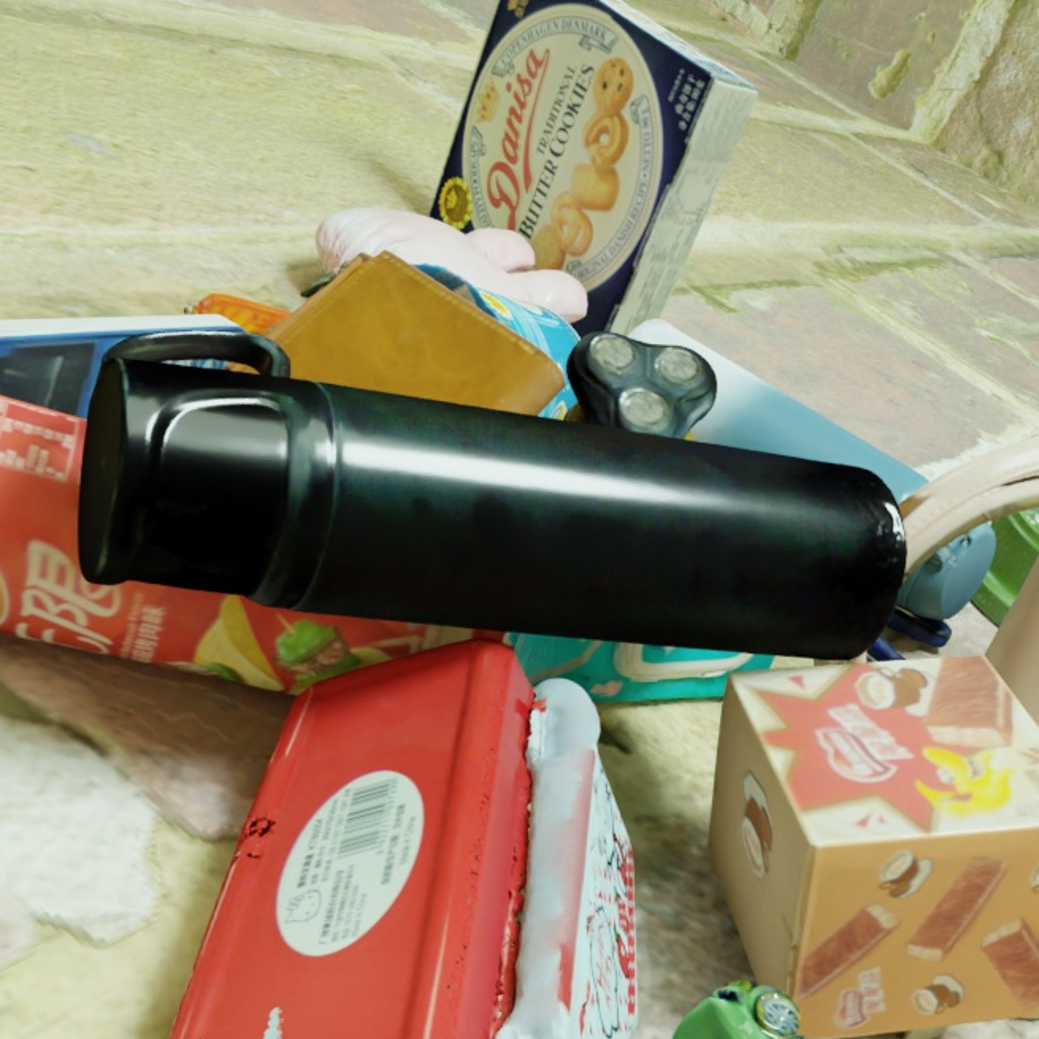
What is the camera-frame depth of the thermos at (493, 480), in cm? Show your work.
Edges: (85, 449), (906, 569)
True span parallel to the image plane ~ 25.1 cm
Apparent span = sqrt((906 - 85)**2 + (569 - 449)**2) = 830 px
Focal length ~ 1460 px
Depth = focal length * true span / apparent span = 1460 * 25.1 / 830 = 44.2 cm
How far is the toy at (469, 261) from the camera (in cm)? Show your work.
Edges: (317, 228), (583, 285)
True span parallel to the image plane ~ 14.7 cm
Apparent span = sqrt((583 - 317)**2 + (285 - 228)**2) = 272 px
Depth = focal length * true span / apparent span = 1460 * 14.7 / 272 = 78.9 cm
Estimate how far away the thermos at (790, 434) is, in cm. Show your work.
Edges: (633, 330), (975, 591)
True span parallel to the image plane ~ 22.2 cm
Apparent span = sqrt((975 - 633)**2 + (591 - 330)**2) = 430 px
Depth = focal length * true span / apparent span = 1460 * 22.2 / 430 = 75.4 cm
